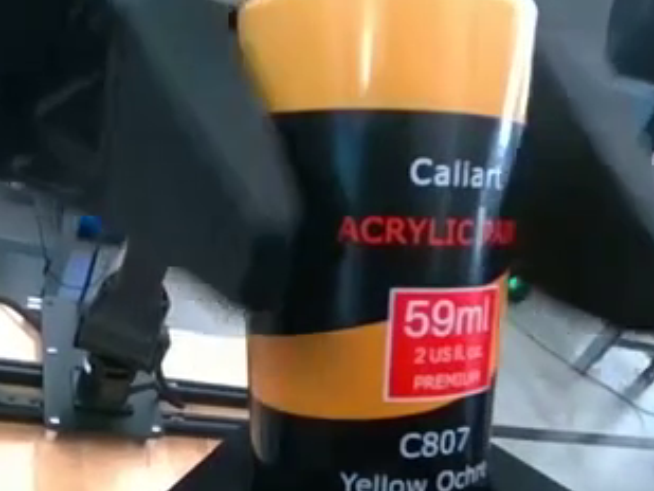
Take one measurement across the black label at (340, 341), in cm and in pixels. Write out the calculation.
Physical span ≈ 2.9 cm
Opposite edges: (251, 331), (495, 361)
Span in the image = √((495 − 251)² + (361 − 331)²) = 246 px
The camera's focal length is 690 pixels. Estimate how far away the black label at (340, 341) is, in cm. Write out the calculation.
Distance from the camera = focal length × physical span / span in the image = 690 × 2.9 / 246 = 8.1 cm
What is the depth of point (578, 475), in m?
2.723
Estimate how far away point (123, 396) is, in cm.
72.9
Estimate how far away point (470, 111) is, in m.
0.072
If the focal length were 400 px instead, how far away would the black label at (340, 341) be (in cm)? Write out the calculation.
Distance from the camera = focal length × physical span / span in the image = 400 × 2.9 / 246 = 4.7 cm
